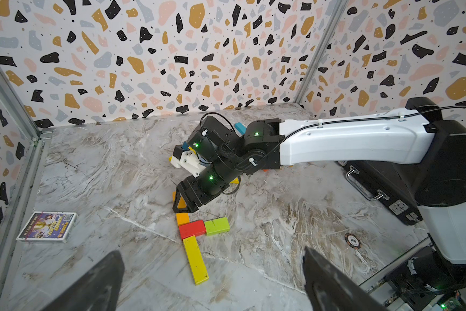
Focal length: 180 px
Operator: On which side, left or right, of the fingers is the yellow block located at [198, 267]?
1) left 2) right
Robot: 1) left
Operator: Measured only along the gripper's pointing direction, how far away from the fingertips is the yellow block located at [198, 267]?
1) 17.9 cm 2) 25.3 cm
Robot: 1) 17.9 cm
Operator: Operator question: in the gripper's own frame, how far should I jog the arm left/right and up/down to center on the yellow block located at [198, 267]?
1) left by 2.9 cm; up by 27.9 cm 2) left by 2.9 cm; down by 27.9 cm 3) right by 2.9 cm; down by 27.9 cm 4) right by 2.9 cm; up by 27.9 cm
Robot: 2) left by 2.9 cm; down by 27.9 cm
